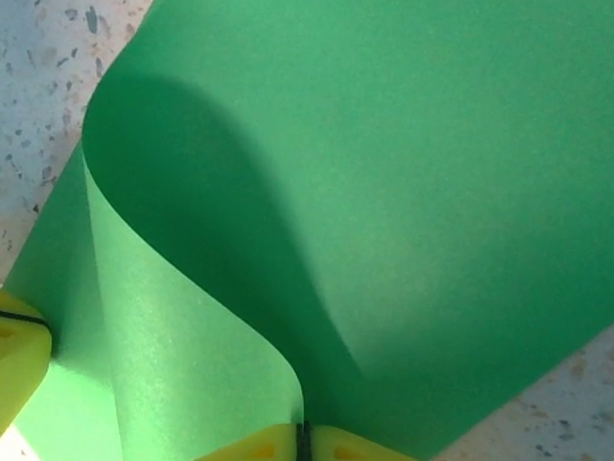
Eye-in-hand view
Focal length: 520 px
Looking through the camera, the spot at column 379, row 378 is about 91 mm away.
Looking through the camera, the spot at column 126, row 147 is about 105 mm away.
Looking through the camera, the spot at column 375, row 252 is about 89 mm away.
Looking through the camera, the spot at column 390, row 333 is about 89 mm away.
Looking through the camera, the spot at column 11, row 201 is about 126 mm away.
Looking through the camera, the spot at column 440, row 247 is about 84 mm away.
